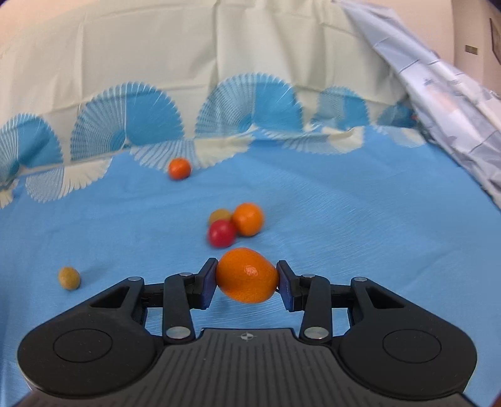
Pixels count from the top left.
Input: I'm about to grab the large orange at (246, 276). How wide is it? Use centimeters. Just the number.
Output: 3
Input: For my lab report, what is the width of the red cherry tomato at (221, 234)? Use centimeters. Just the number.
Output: 3
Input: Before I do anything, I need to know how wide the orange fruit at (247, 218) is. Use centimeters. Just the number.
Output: 3
